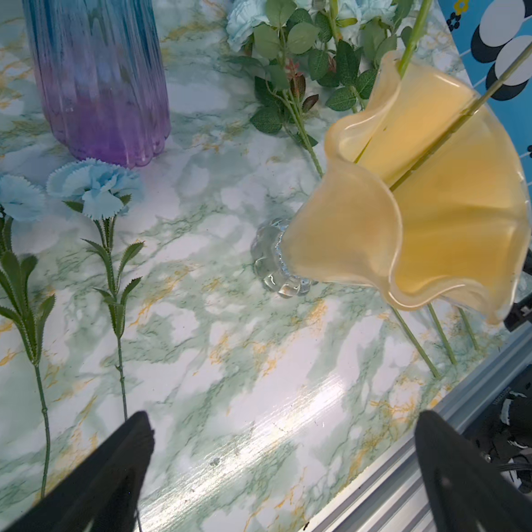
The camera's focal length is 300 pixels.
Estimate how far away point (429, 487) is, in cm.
8.4
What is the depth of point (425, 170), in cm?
23.4
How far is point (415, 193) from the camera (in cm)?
24.4
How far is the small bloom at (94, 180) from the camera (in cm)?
24.1
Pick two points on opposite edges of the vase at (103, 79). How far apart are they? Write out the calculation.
True span ~ 9.7 cm
Edges: (39, 90), (163, 69)
Apparent span = sqrt((163 - 39)**2 + (90 - 69)**2) = 126 px
